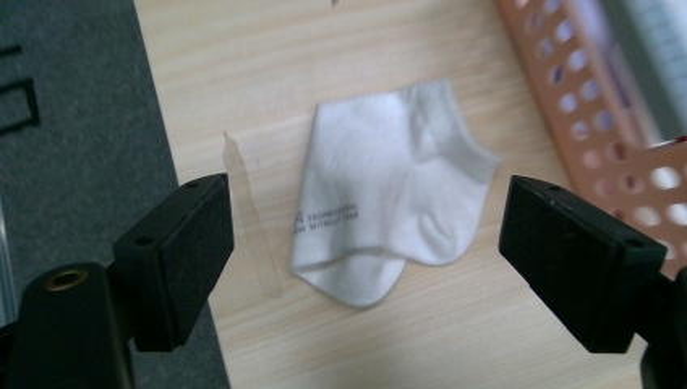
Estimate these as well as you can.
Find the distance between the white sock and the camera. (Unit: millimetres) Just the number. 189
Before I pick it up, is the white sock wider than 200 mm? No.
I'd like the distance from the camera to the pink basket. (Unit: millimetres) Just the number. 162
